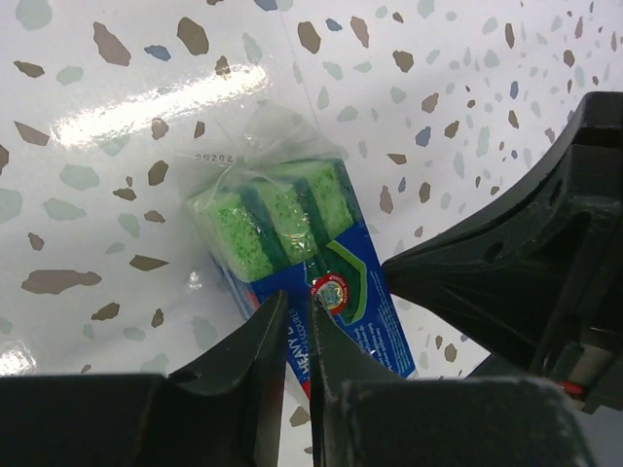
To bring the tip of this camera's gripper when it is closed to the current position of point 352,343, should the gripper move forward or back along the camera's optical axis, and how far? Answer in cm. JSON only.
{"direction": "back", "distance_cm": 5.5}

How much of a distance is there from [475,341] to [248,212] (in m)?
0.115

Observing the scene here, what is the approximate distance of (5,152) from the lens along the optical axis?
164 mm

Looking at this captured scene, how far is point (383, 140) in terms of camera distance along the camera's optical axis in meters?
0.268

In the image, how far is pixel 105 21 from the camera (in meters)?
0.177

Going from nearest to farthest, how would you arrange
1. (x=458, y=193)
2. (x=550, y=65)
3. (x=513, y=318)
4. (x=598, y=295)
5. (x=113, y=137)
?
(x=598, y=295) → (x=513, y=318) → (x=113, y=137) → (x=458, y=193) → (x=550, y=65)

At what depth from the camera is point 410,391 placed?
0.108 ft

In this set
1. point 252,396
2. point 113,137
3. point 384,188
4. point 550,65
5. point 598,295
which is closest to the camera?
point 252,396

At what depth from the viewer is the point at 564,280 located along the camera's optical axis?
0.121 meters

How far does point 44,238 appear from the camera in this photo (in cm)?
17.4

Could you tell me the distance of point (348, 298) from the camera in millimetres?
169

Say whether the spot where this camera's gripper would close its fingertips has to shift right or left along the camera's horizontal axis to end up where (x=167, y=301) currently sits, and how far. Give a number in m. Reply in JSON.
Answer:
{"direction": "left", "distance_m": 0.073}

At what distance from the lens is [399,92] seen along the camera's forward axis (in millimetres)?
271

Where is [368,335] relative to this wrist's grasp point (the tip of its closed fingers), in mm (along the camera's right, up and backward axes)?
(32, -22, -29)

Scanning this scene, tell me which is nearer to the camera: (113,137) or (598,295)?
(598,295)

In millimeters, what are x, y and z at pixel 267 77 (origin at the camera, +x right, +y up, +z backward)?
(-29, 93, -220)

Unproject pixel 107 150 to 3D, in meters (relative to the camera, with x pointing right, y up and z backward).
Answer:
(-0.103, 0.042, -0.184)

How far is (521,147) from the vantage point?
0.351 meters

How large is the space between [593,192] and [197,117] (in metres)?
0.181

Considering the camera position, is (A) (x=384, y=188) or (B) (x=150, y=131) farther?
(A) (x=384, y=188)

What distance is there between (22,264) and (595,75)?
1.724 feet

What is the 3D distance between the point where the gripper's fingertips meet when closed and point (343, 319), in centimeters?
3.1

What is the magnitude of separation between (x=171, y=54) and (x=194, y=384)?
0.182 metres

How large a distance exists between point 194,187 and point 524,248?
162 mm

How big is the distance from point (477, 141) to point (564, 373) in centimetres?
23.3

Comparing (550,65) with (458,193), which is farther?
(550,65)

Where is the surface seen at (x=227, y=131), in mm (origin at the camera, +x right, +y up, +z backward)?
(-51, 59, -212)
